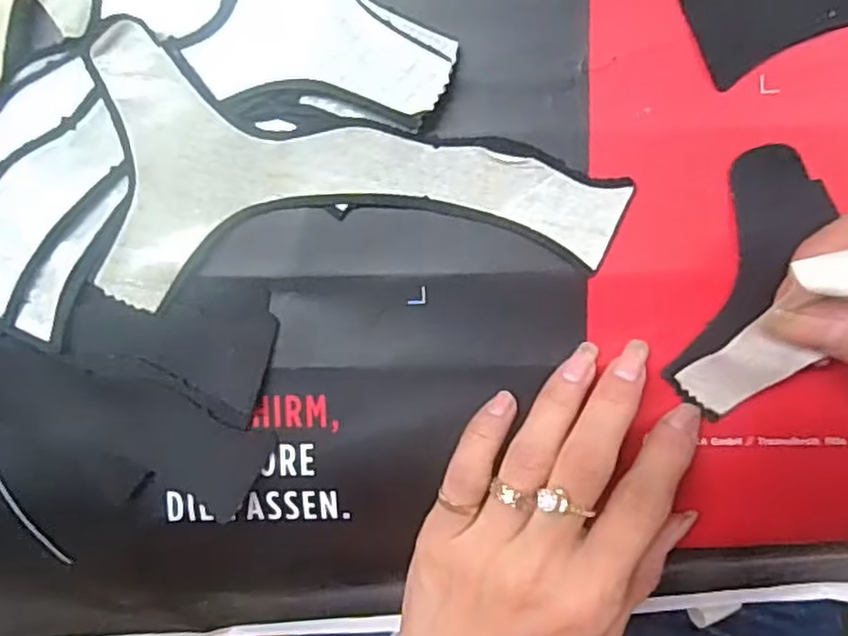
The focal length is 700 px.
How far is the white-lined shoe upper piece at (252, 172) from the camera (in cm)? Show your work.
Edges: (89, 56), (617, 231)
Physical span ≈ 19.3 cm
Span in pixels = √((617 - 89)² + (231 - 56)²) = 556 px
Distance from the camera = focal length · physical span / span in pixels = 700 · 19.3 / 556 = 24.3 cm
